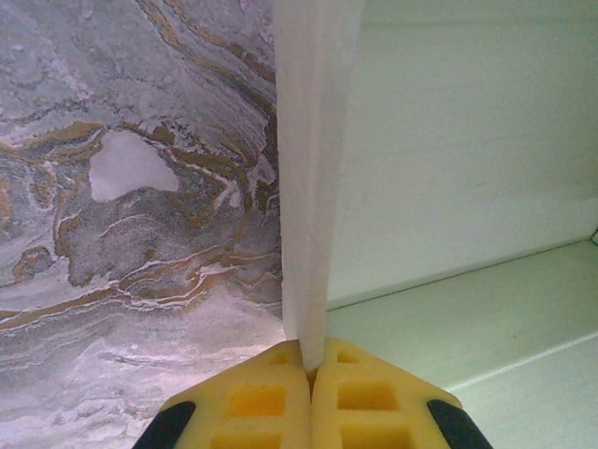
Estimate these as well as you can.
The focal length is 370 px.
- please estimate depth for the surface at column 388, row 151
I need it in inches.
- approximately 4.3 in
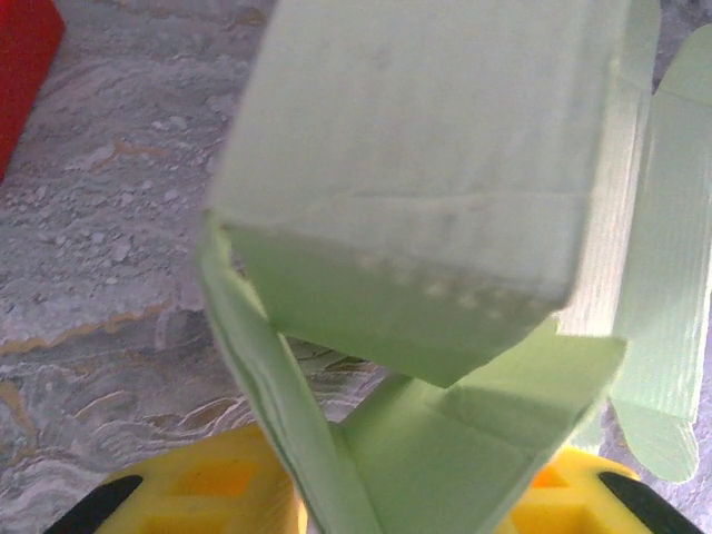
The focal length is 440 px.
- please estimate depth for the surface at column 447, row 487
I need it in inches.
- approximately 2.5 in
